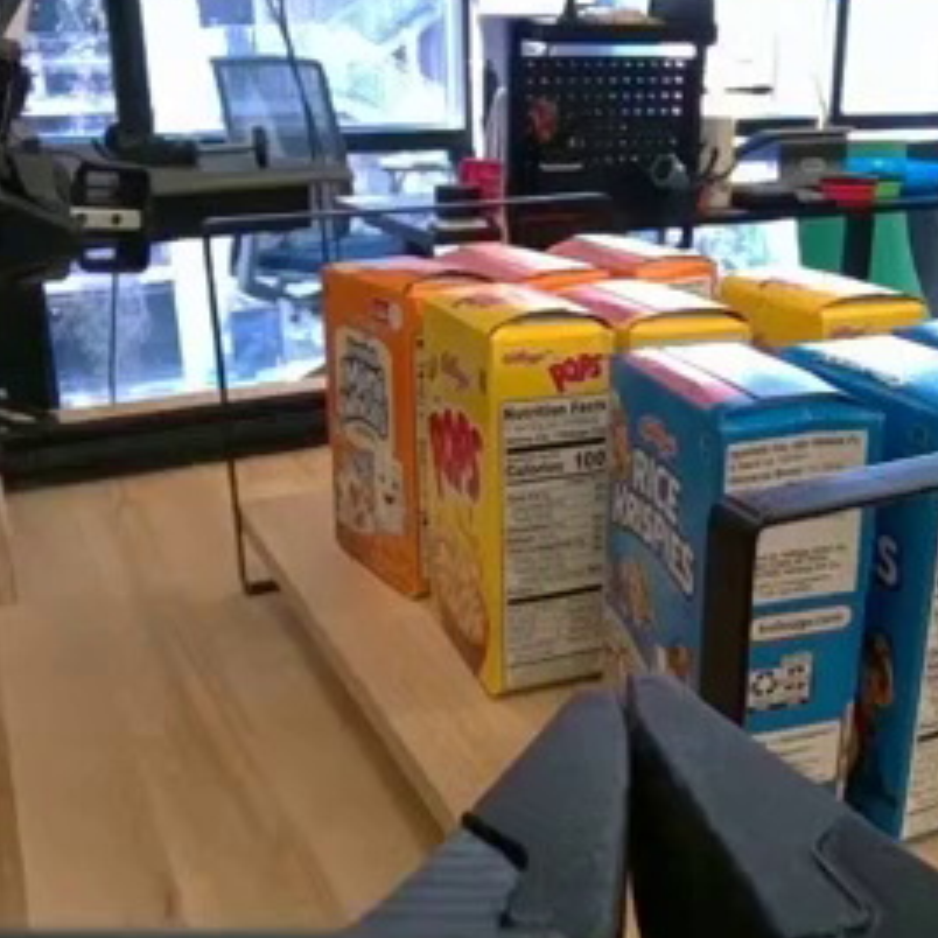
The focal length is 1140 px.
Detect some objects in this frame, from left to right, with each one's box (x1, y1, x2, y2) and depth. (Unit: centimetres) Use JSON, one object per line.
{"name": "orange cereal box", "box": [322, 259, 476, 595], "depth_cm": 42.2}
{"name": "yellow cereal box", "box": [424, 287, 612, 693], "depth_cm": 34.2}
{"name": "orange cereal box", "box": [444, 242, 609, 290], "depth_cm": 46.0}
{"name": "black pegboard", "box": [508, 21, 707, 210], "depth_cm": 252.1}
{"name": "orange cereal box", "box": [550, 234, 718, 298], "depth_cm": 46.6}
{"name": "yellow cereal box", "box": [560, 280, 752, 354], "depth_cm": 35.8}
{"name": "blue cereal box", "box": [606, 343, 882, 788], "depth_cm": 27.0}
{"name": "yellow cereal box", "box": [721, 266, 928, 350], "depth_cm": 37.9}

